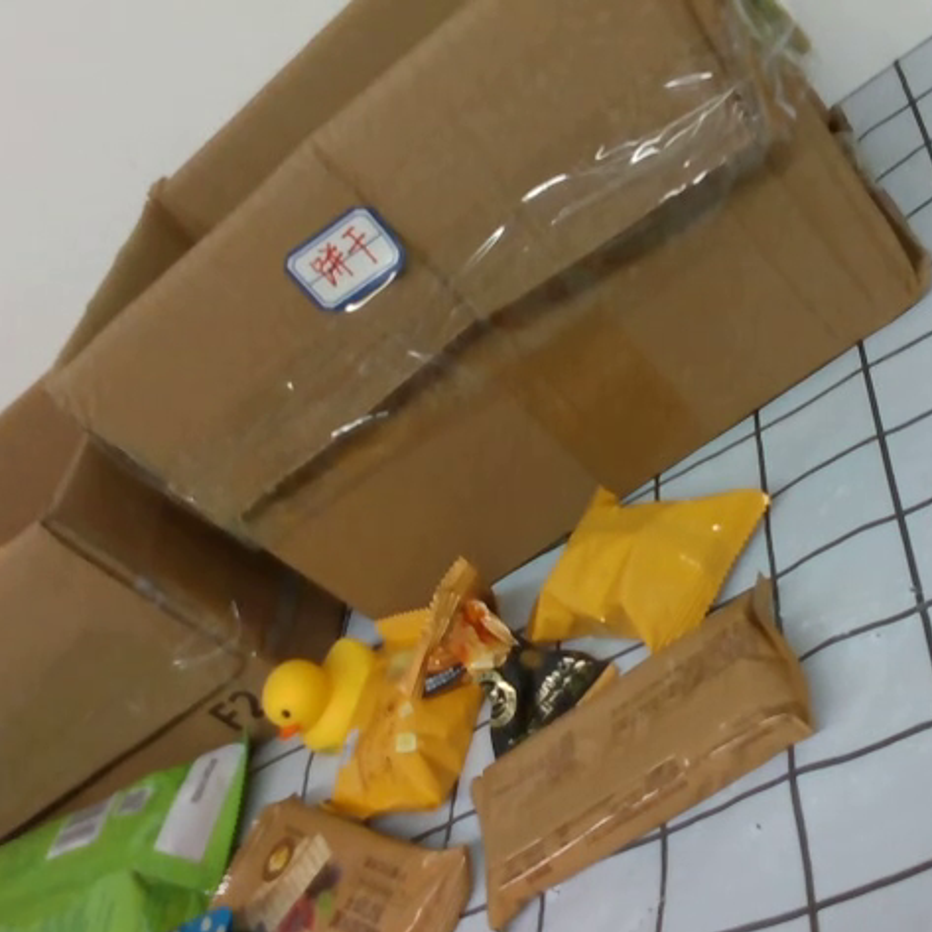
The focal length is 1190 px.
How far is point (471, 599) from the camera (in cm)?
48.7
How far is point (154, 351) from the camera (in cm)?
42.8
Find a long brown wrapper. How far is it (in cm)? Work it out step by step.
Position in the image: (714, 704)
Opposite edges: (487, 861), (791, 652)
Span in pixels = sqrt((791 - 487)**2 + (861 - 652)**2) = 369 px
Physical span ~ 12.1 cm
Depth = focal length * physical span / span in pixels = 1190 * 12.1 / 369 = 39.0 cm
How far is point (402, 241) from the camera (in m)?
0.411
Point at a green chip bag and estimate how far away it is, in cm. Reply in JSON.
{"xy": [117, 871], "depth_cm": 48.5}
